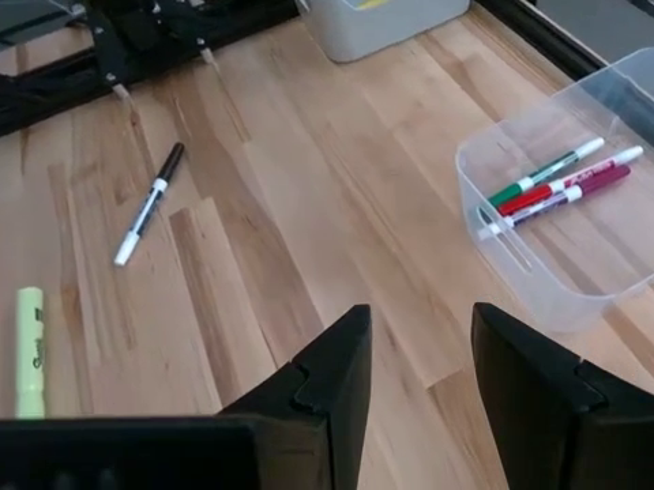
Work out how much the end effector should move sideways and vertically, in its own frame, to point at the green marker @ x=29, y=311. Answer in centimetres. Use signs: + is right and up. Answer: [-30.2, -11.9]
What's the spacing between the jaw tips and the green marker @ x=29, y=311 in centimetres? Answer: 39.0
